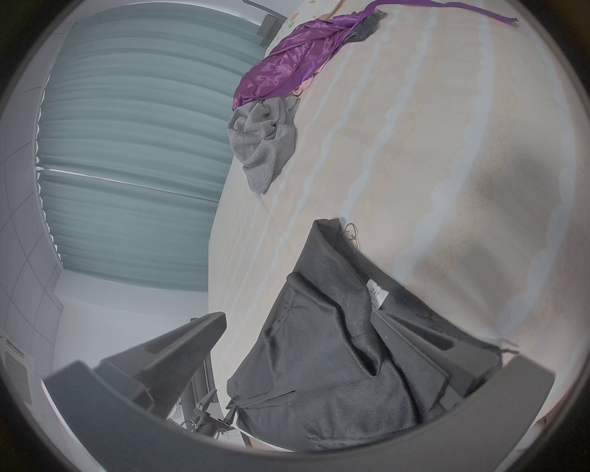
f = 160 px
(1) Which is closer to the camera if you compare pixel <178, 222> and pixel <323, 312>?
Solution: Pixel <323, 312>.
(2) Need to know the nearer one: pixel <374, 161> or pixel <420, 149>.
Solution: Pixel <420, 149>.
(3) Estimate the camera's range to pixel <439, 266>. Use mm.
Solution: 80 mm.
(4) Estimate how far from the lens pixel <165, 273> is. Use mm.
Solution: 1792 mm.
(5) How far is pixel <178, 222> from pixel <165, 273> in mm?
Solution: 889 mm.
